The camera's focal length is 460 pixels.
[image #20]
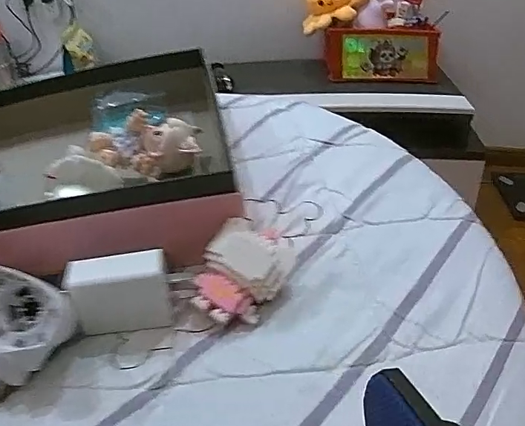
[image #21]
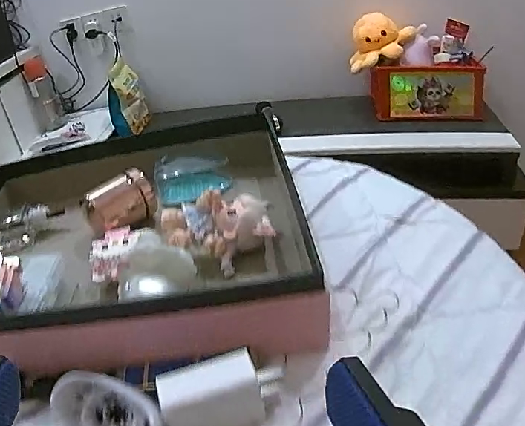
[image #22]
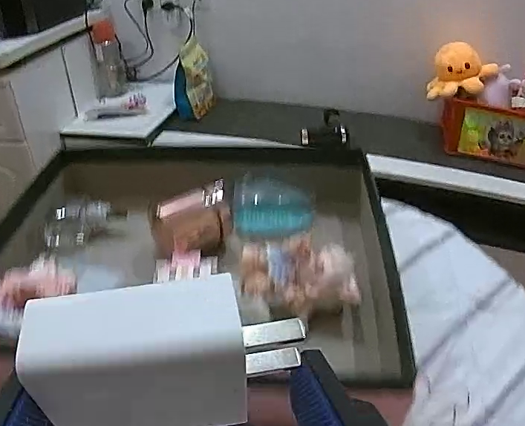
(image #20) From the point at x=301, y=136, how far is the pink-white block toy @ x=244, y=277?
17.9 centimeters.

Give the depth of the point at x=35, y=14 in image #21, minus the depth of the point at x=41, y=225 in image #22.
97.5 centimeters.

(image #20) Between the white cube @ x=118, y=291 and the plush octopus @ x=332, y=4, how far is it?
116.1 centimeters.

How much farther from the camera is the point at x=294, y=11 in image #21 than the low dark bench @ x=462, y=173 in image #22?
21.3 centimeters.

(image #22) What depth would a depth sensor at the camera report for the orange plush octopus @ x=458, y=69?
108.9 centimeters.

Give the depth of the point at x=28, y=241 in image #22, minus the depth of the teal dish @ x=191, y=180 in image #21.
-7.0 centimeters.

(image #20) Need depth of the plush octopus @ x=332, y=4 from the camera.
116.3 centimeters.

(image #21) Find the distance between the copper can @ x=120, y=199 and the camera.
35.7 centimeters.

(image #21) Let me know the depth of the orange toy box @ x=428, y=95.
119.1 centimeters.

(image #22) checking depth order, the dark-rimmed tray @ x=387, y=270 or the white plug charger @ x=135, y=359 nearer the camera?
The white plug charger.

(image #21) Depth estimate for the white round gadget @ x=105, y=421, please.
20.0 centimeters.

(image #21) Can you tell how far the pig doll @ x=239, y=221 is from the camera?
31.8 centimeters.

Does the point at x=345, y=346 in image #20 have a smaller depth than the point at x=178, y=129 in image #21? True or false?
True.

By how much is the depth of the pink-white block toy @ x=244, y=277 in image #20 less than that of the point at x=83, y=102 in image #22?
114.0 centimeters.

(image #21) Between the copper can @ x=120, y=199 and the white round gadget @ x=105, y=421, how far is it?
19.9 centimeters.

